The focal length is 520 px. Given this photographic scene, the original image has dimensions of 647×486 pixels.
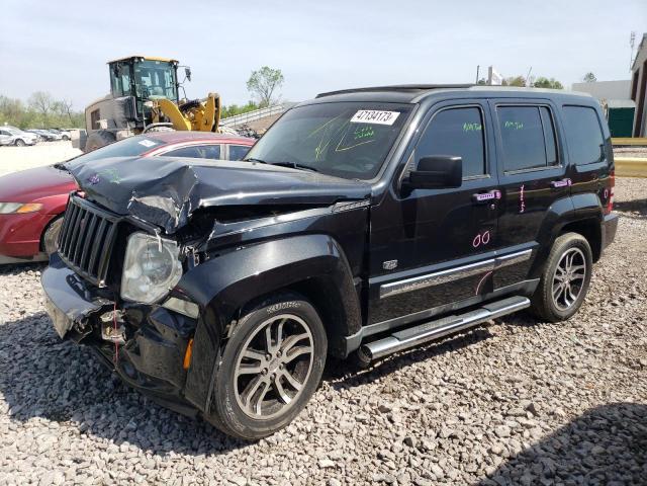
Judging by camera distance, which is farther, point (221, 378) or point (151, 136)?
point (151, 136)

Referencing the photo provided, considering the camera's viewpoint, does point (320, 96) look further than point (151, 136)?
No

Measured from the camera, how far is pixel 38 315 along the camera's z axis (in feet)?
15.2

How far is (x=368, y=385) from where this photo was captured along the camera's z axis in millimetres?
3664

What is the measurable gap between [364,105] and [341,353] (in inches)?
71.8

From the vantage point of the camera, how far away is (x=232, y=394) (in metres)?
2.84

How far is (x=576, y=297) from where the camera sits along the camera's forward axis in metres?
5.02

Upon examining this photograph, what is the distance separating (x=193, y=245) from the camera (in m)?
2.69

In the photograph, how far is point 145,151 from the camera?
239 inches

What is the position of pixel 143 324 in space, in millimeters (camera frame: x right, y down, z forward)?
(-963, 434, 2793)

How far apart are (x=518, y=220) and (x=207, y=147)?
383 centimetres

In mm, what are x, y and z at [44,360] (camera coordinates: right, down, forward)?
(-2035, 860, 3824)

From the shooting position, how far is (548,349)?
14.1 feet

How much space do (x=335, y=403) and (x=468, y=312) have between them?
1.35 metres

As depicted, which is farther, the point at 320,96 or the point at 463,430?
the point at 320,96

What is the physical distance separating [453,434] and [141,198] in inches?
88.8

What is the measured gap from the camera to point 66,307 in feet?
10.0

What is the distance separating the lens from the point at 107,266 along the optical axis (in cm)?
301

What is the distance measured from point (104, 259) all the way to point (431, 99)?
2.40 meters

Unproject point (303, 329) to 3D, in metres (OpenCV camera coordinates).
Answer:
(-0.12, 0.52, 3.13)

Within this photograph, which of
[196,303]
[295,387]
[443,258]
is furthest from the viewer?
[443,258]

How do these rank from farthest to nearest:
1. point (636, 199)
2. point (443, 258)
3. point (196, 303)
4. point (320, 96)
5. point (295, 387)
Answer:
point (636, 199) → point (320, 96) → point (443, 258) → point (295, 387) → point (196, 303)

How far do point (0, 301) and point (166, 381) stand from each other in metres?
3.14
